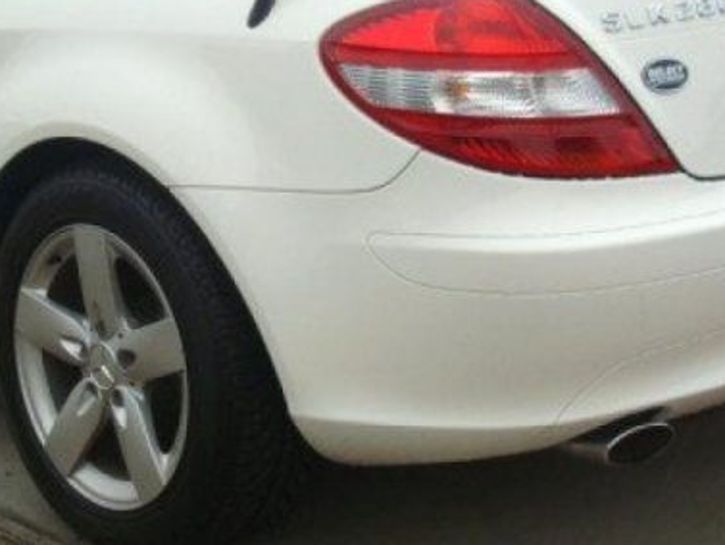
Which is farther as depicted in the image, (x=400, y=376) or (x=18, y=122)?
(x=18, y=122)

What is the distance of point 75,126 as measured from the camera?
2.97 m

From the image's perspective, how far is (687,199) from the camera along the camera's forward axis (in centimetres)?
265

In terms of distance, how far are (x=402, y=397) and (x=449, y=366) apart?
101 millimetres

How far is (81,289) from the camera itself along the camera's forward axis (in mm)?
3061

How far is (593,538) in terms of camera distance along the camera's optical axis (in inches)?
127

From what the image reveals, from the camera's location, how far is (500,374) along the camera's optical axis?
8.52 feet

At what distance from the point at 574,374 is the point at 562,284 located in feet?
0.52

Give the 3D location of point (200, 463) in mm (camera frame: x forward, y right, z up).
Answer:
(2853, -274, -322)

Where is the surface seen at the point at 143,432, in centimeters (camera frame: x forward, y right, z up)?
(297, -39, -28)

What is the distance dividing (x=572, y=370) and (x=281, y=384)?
480mm

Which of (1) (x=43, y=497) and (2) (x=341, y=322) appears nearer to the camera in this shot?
(2) (x=341, y=322)

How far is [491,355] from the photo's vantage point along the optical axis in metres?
2.58

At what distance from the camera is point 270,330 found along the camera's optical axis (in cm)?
271

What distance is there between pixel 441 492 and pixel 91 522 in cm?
74

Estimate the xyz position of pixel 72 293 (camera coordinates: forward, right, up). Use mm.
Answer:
(3162, -550, -40)

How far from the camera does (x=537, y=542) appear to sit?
3.22 metres

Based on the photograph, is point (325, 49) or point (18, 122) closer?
point (325, 49)

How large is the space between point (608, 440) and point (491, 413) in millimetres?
206

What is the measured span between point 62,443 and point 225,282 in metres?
0.56

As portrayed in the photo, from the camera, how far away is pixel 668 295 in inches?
102
